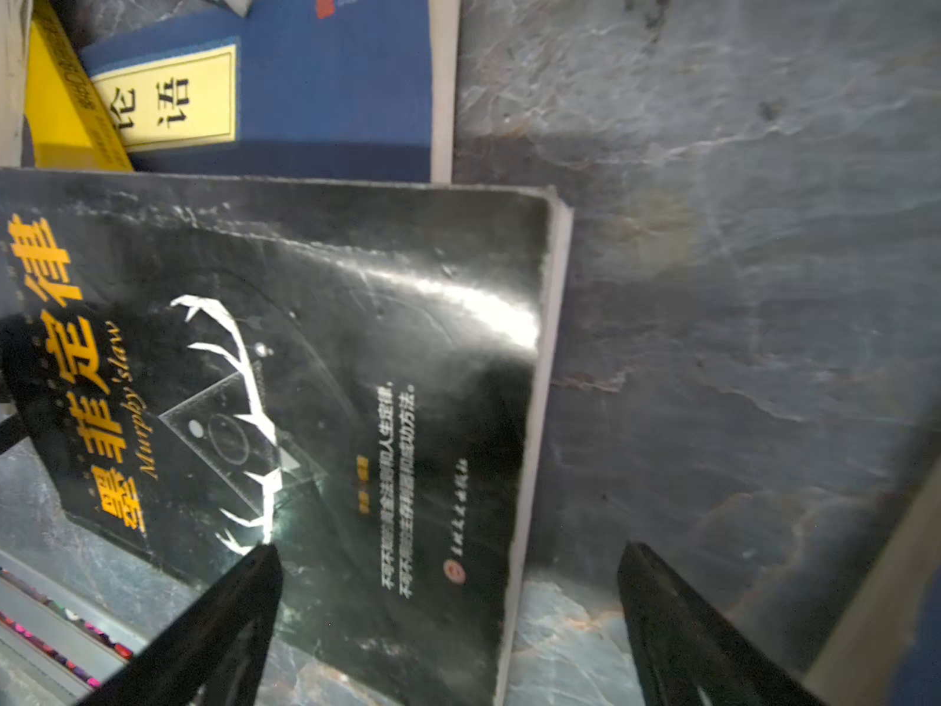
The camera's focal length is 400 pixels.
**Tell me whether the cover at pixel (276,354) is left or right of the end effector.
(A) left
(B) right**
(A)

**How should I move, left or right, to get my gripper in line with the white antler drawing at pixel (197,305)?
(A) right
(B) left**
(B)

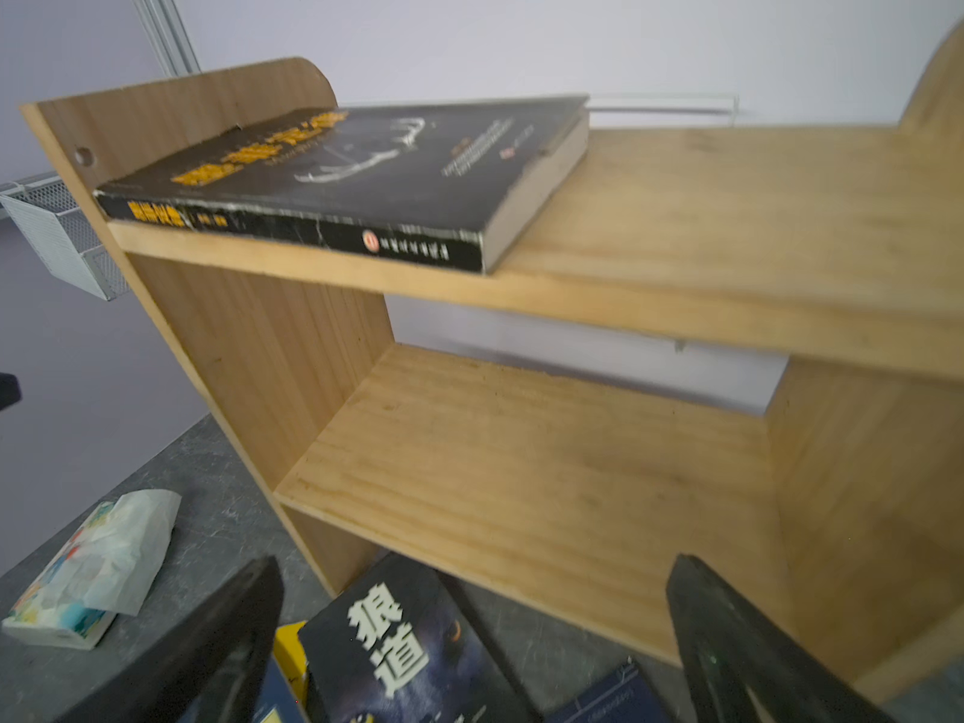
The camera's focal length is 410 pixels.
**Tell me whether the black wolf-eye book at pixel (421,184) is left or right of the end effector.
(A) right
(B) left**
(B)

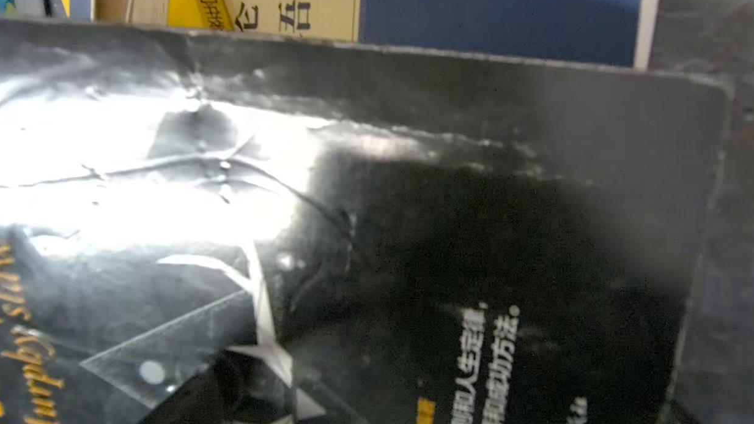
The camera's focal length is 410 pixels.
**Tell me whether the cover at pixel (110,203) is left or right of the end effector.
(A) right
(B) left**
(B)

